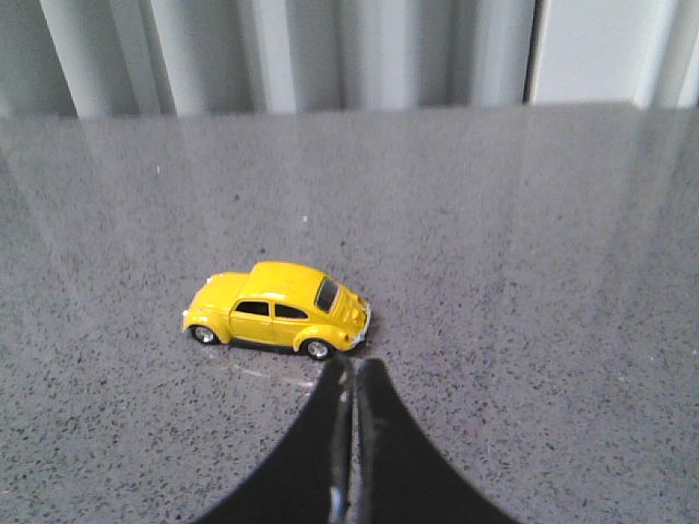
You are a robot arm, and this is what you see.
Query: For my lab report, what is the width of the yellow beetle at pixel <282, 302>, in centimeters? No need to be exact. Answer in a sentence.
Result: The width of the yellow beetle at pixel <282, 302> is 5cm.
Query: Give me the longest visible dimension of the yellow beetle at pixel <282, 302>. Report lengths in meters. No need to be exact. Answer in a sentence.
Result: The longest measurement of the yellow beetle at pixel <282, 302> is around 0.10m.
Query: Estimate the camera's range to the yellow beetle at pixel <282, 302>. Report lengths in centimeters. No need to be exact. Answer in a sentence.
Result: The depth of the yellow beetle at pixel <282, 302> is 29cm.
